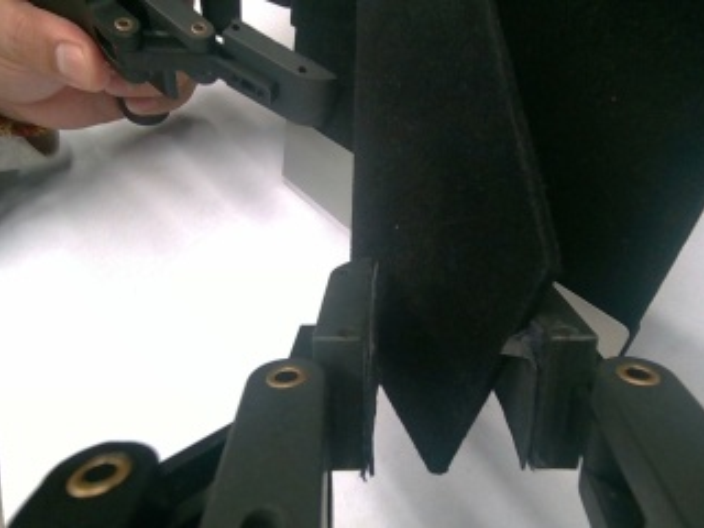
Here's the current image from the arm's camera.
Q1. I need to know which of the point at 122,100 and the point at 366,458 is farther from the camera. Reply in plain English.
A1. The point at 122,100.

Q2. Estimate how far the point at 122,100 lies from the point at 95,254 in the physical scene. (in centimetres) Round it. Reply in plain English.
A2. The distance is about 8 centimetres.

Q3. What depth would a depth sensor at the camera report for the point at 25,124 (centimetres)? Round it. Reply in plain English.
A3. The camera is 27 centimetres from the point at 25,124.

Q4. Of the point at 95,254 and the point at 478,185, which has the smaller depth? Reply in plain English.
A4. The point at 478,185 is nearer the lens.

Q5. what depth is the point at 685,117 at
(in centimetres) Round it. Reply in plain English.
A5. Roughly 9 centimetres from the viewpoint.

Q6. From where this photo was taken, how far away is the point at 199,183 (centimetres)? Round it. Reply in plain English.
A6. 24 centimetres.

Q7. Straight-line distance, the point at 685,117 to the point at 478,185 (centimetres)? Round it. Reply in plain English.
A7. Estimated: 5 centimetres.

